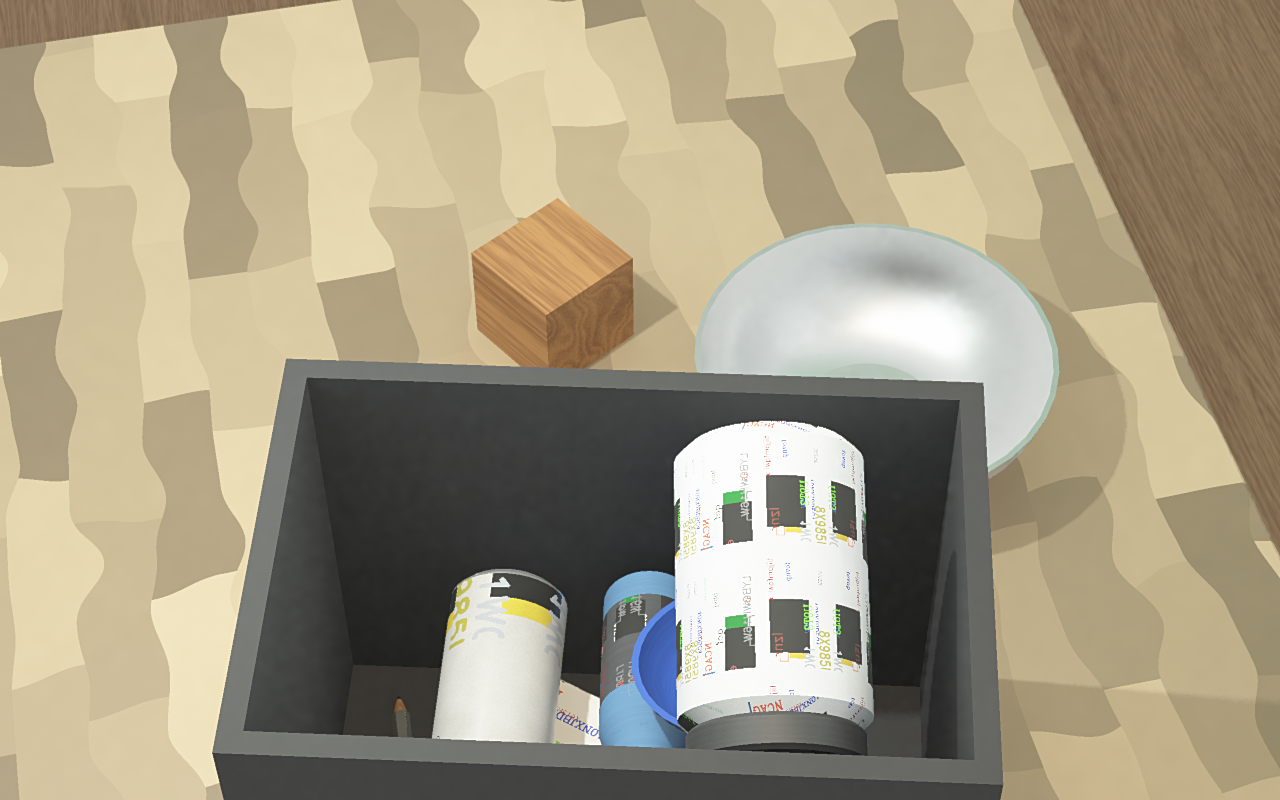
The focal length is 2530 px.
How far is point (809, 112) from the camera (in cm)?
151.0
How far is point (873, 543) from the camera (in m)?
1.154
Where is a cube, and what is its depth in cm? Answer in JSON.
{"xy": [553, 290], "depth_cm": 133.4}
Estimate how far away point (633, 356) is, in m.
1.385
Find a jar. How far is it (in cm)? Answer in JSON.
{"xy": [772, 591], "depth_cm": 99.2}
